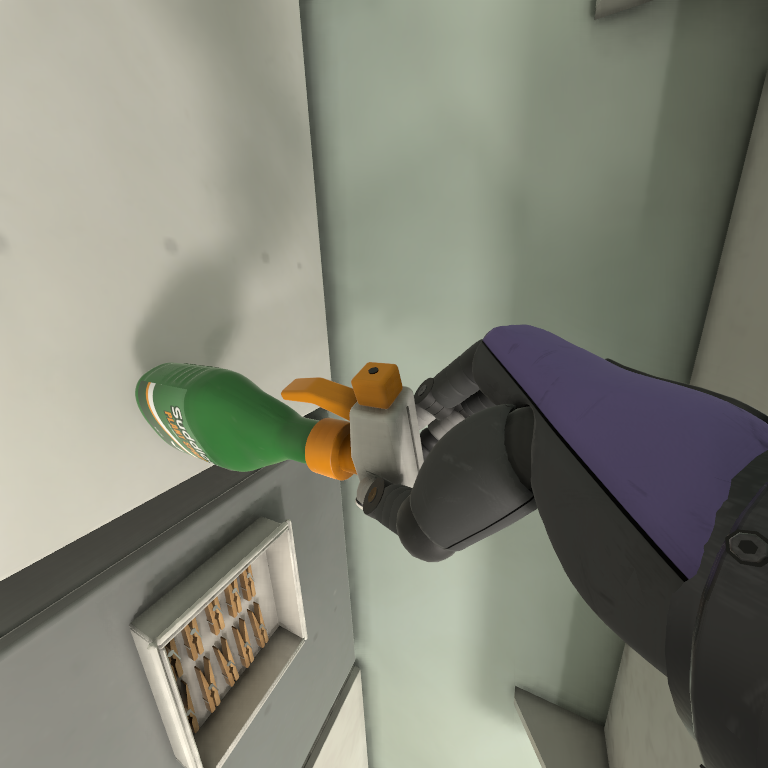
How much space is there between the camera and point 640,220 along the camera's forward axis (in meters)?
0.345

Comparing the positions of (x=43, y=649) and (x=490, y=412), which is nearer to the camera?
(x=490, y=412)

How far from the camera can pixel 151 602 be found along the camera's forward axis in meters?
0.309

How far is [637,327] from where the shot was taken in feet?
1.219

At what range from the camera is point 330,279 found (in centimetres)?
53.4

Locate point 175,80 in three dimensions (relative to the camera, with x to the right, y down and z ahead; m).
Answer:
(-0.189, -0.275, 0.285)

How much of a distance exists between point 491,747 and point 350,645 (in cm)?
35.7

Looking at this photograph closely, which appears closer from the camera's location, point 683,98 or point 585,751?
point 683,98

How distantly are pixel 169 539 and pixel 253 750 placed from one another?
1.310ft

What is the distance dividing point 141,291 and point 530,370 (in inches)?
12.84

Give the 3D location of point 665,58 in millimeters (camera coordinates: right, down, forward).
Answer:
(274, -317, 306)

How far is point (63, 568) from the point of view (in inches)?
11.41

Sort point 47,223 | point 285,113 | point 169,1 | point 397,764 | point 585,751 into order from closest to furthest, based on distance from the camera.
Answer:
point 47,223 → point 169,1 → point 285,113 → point 585,751 → point 397,764

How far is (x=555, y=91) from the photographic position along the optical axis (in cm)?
34.7

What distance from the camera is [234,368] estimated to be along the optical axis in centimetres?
36.9

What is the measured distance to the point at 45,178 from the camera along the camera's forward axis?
21.8 cm

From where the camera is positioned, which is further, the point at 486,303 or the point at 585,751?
the point at 585,751

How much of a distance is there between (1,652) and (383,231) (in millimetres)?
557

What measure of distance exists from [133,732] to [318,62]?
2.695 feet

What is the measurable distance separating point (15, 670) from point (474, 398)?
1.234 feet

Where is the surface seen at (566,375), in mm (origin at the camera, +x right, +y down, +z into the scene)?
(44, -2, 75)

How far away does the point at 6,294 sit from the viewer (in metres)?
0.207

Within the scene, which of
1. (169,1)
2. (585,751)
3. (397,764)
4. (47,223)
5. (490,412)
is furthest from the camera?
(397,764)
